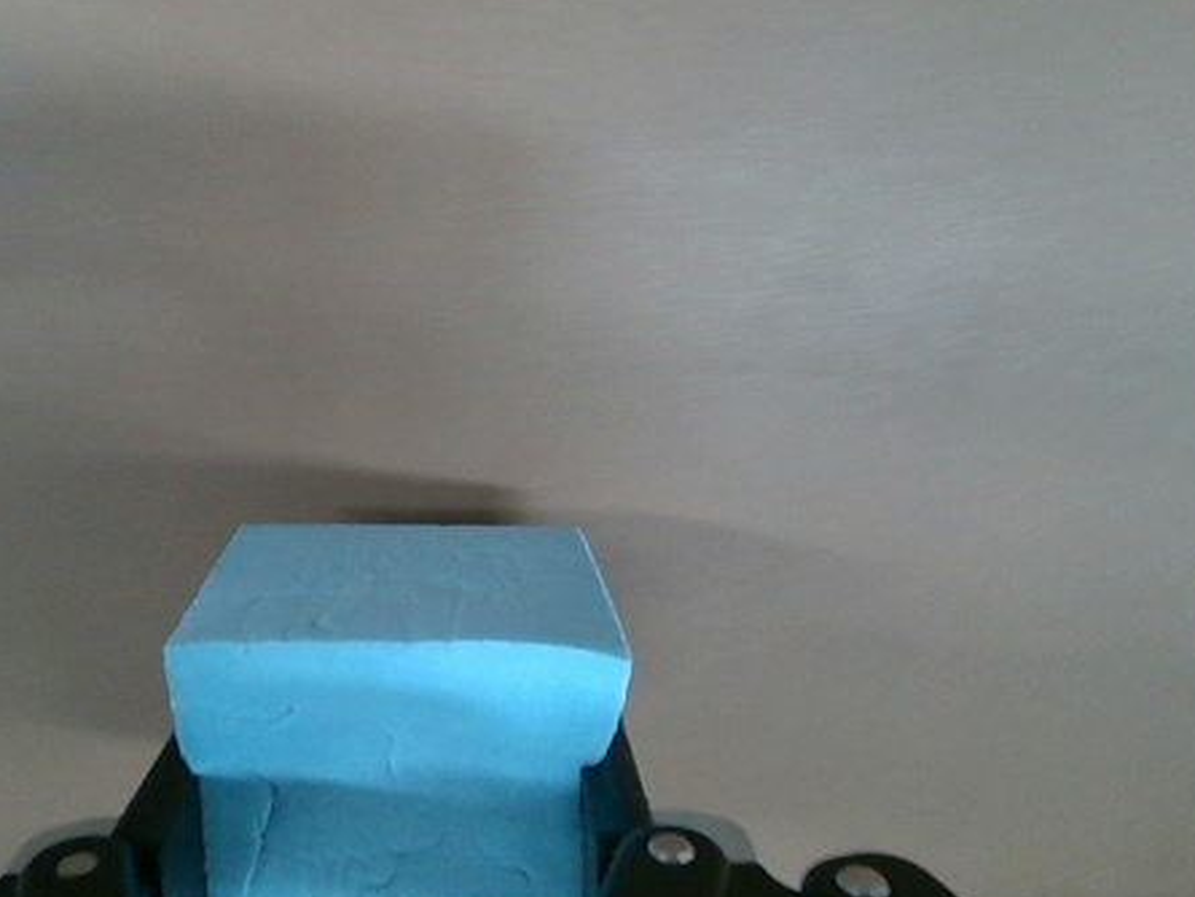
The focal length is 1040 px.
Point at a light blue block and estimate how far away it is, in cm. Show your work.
Location: (398, 694)
Opposite edges: (197, 772), (578, 772)
Size in pixels = 578 - 197 = 381 px
Actual size ≈ 5.0 cm
Distance from the camera = focal length · actual size / size in pixels = 1040 · 5.0 / 381 = 13.6 cm
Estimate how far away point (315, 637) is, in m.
0.132
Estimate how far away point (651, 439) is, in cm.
21.1
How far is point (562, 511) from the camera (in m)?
0.213
